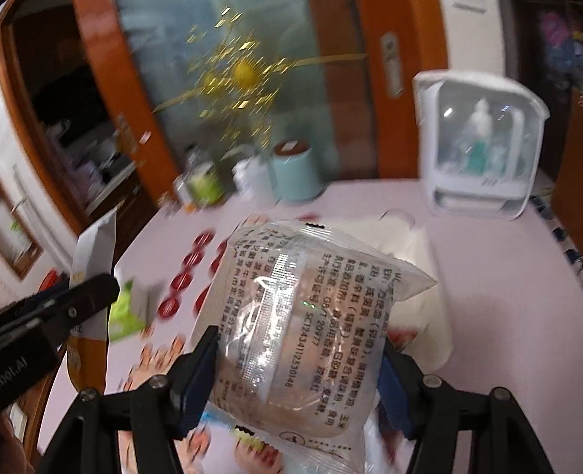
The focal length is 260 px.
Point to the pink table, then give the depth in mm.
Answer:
[506, 287], 326 mm

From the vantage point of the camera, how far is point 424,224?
0.489 metres

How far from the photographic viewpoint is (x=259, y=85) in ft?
1.850

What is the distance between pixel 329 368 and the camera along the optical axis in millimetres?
86

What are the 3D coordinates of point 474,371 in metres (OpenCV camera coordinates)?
(0.250, 0.175, 0.251)

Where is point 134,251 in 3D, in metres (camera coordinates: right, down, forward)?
(-0.460, 0.032, 0.663)

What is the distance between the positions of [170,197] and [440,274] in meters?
0.749

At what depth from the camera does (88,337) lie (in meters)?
0.100

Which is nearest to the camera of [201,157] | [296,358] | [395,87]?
[296,358]

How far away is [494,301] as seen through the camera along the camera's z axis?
0.318 metres

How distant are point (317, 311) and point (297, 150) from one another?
0.526 meters

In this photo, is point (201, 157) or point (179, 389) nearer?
point (179, 389)

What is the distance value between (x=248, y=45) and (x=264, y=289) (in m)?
0.633

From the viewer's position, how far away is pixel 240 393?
90mm

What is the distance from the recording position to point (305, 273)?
0.322 ft

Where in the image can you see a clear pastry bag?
(298, 330)

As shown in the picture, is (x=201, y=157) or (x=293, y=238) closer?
(x=293, y=238)

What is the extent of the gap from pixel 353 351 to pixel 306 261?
39 mm

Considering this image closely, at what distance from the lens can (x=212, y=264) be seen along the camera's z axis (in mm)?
534
